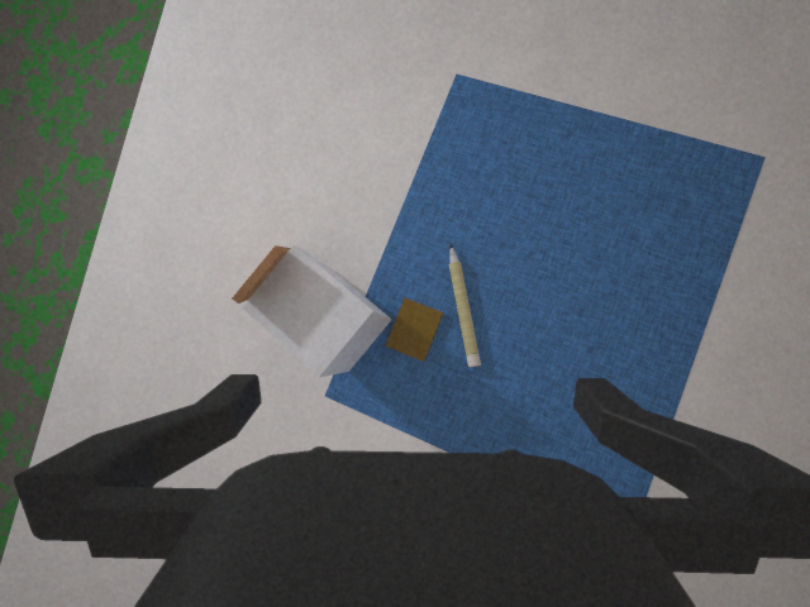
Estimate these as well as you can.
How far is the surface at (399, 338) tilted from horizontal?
About 0 deg
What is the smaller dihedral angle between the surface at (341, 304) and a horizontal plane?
About 0 deg
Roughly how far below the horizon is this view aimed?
About 80 deg
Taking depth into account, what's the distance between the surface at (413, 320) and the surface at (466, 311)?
About 60 millimetres
